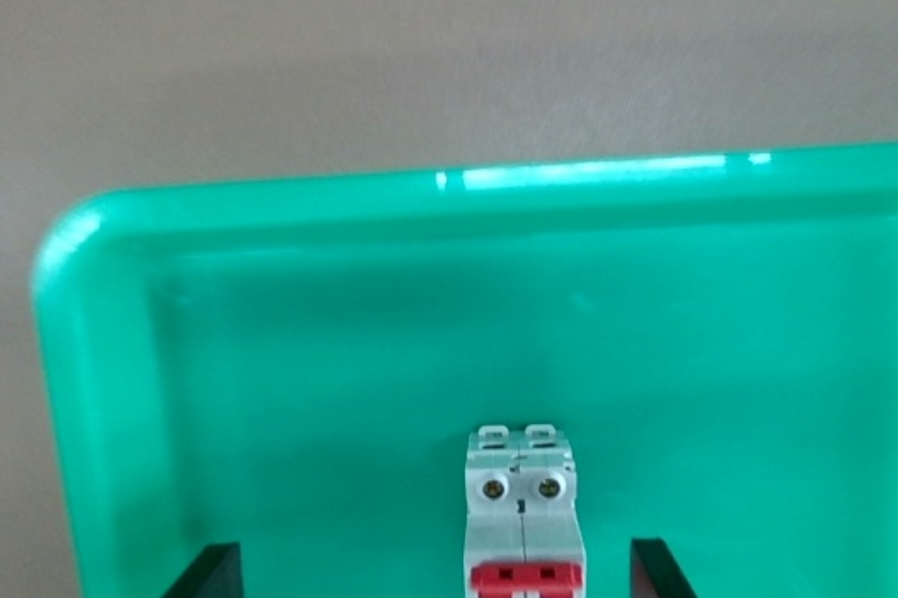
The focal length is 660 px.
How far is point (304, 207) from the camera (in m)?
0.214
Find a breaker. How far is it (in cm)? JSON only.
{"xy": [522, 539], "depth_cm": 19.7}
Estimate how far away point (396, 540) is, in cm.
25.8
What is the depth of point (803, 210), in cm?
22.8
